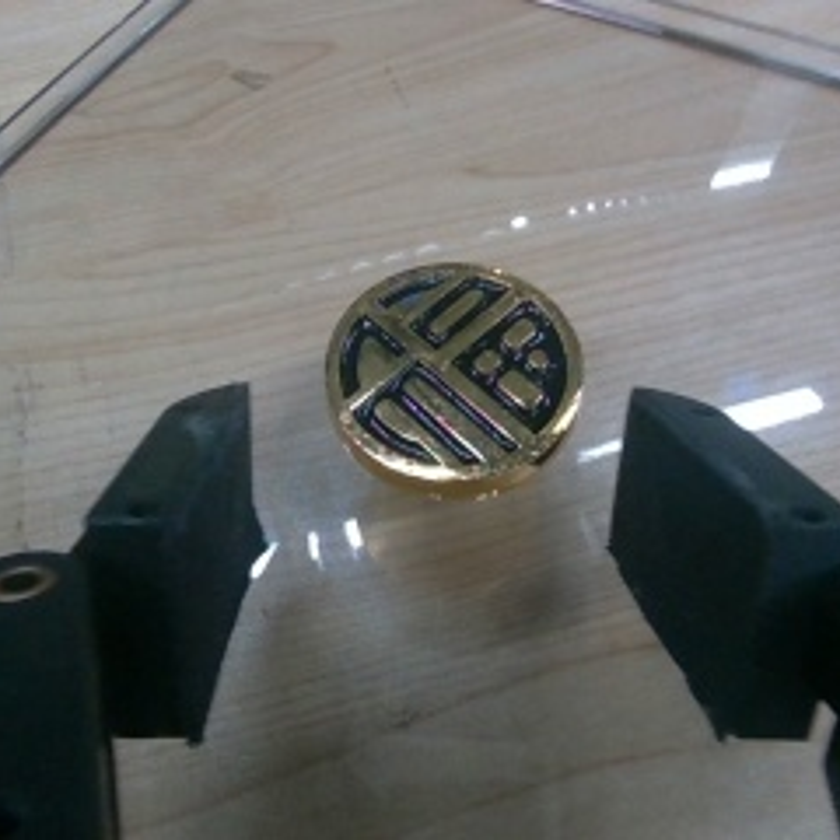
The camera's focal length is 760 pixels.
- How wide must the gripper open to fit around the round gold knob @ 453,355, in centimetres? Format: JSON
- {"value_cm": 3.2}
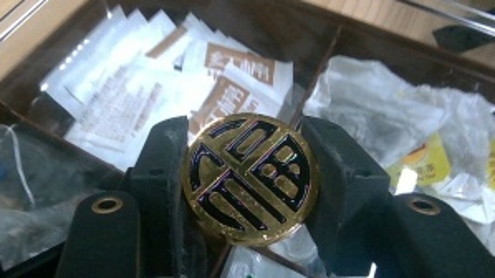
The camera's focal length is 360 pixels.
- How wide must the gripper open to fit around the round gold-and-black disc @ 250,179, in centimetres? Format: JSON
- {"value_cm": 3.4}
